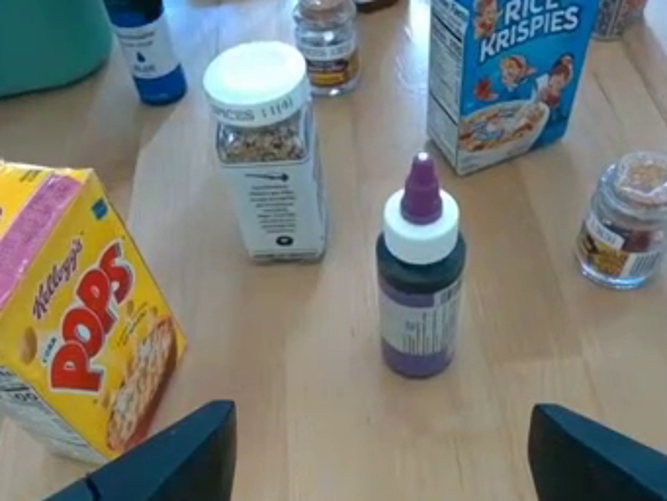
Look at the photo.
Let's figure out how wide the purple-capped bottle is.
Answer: 32mm
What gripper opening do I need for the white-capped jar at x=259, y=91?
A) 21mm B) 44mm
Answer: B)
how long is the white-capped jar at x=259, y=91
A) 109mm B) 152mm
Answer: A)
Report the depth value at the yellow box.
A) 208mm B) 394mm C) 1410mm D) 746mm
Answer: A)
